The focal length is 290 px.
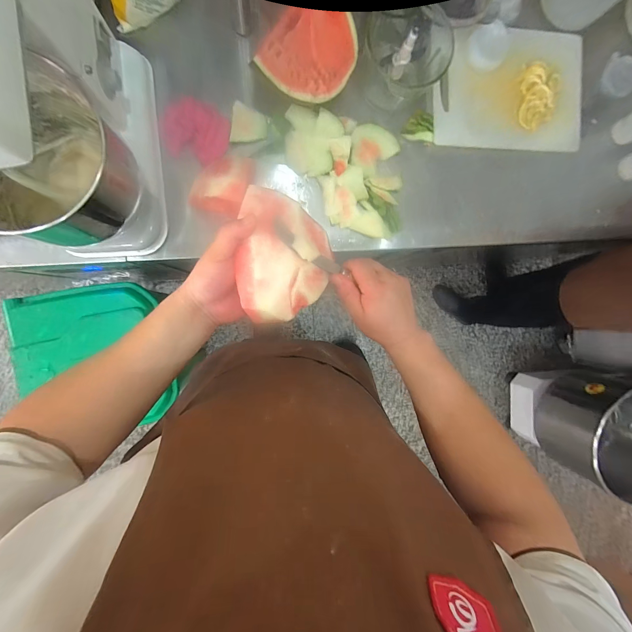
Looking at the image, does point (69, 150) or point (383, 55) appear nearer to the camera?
point (69, 150)

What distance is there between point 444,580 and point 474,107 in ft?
2.96

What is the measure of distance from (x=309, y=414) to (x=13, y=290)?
5.485 ft

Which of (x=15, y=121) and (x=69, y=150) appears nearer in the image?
(x=15, y=121)

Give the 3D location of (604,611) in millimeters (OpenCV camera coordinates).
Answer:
(218, 223, 223)

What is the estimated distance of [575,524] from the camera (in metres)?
1.88

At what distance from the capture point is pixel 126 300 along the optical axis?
81.7 centimetres

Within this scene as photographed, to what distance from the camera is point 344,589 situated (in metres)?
0.17

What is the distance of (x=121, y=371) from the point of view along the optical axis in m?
0.30

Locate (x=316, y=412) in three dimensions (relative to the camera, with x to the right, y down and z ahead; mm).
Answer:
(1, 95, 291)

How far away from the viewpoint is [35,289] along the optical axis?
1.33 m

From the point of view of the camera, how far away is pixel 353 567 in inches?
7.04

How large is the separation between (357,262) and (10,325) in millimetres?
949

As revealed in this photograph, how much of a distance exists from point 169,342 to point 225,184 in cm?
30.7

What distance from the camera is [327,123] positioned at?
637 millimetres

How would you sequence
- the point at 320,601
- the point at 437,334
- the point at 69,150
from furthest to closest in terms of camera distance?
the point at 437,334
the point at 69,150
the point at 320,601

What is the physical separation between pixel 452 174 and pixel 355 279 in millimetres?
549

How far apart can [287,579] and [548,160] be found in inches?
39.44

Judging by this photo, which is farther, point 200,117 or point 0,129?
point 200,117

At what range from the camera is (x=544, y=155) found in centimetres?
74.5

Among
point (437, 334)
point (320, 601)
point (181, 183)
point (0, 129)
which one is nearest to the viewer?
point (320, 601)

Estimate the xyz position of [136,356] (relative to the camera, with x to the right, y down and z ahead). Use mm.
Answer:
(-191, 43, 314)

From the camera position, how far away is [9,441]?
0.25 metres
